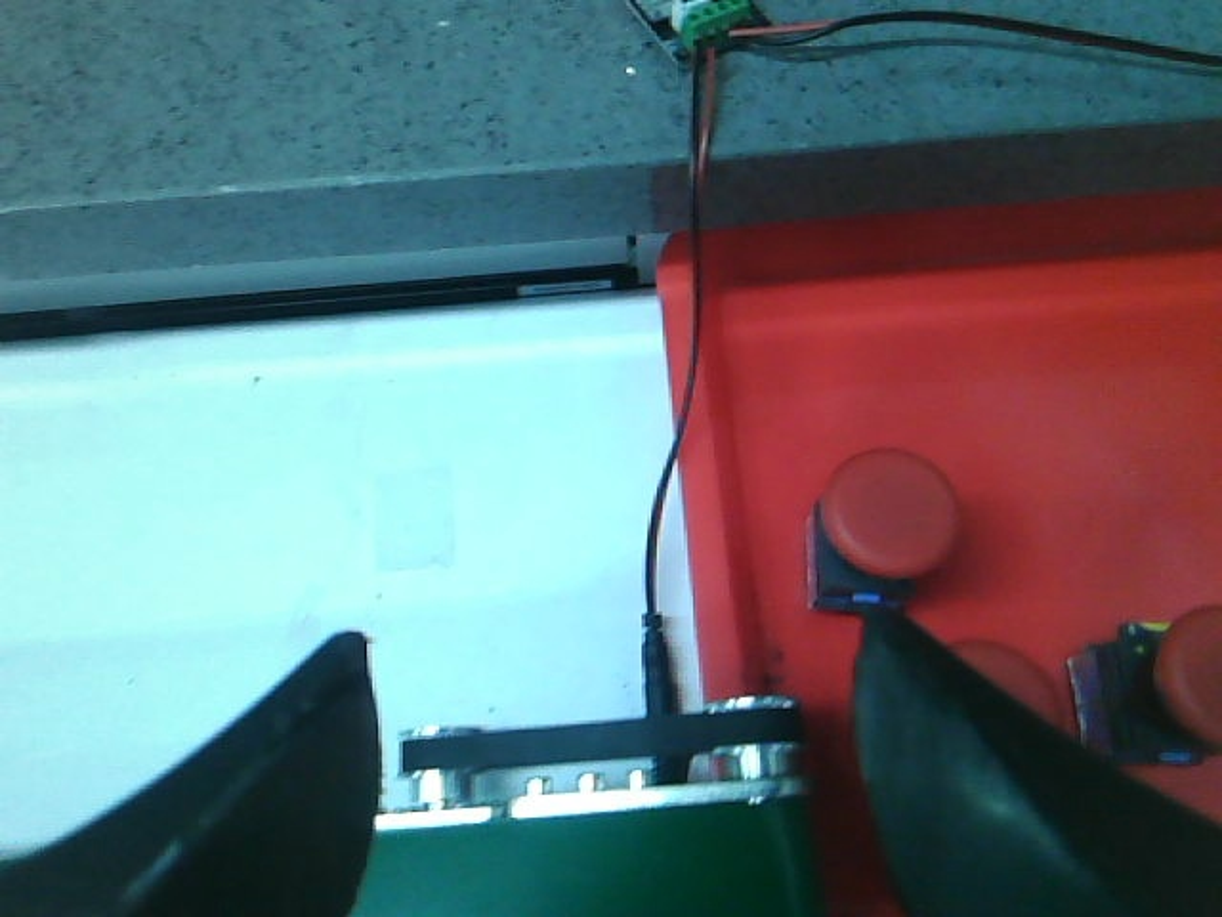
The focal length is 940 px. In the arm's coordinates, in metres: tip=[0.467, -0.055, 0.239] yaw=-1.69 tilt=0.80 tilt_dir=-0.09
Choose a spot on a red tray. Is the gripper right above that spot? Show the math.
Red tray: at (1033, 348)
Spot straight below the gripper: (648, 795)
Offset right in the picture ≈ 0.151 m
Offset up in the picture ≈ 0.159 m
Picture right, in the arm's axes = (cos(yaw), sin(yaw)) = (cos(-1.69), sin(-1.69)) = (-0.119, -0.993)
Picture up, in the arm's axes = (-sin(yaw), cos(yaw)) = (0.993, -0.119)
Move = offset right × picture right + offset up × picture up = 0.151 × (-0.119, -0.993) + 0.159 × (0.993, -0.119) = (0.140, -0.169) m
Target = tip + move = (0.467, -0.055) + (0.140, -0.169) = (0.607, -0.224) m
Length of the move = √(0.140² + (-0.169)²) = 0.219 m
Lined up (within 0.02 m)? 0.219 ≥ 0.02, so no
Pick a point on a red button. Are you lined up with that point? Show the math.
Red button: at (888, 507)
Spot straight below the gripper: (648, 795)
Offset right in the picture ≈ 0.070 m
Offset up in the picture ≈ 0.072 m
Picture right, in the arm's axes = (cos(yaw), sin(yaw)) = (cos(-1.69), sin(-1.69)) = (-0.119, -0.993)
Picture up, in the arm's axes = (-sin(yaw), cos(yaw)) = (0.993, -0.119)
Move = offset right × picture right + offset up × picture up = 0.070 × (-0.119, -0.993) + 0.072 × (0.993, -0.119) = (0.063, -0.078) m
Target = tip + move = (0.467, -0.055) + (0.063, -0.078) = (0.530, -0.133) m
Length of the move = √(0.063² + (-0.078)²) = 0.100 m
Lined up (within 0.02 m)? 0.100 ≥ 0.02, so no
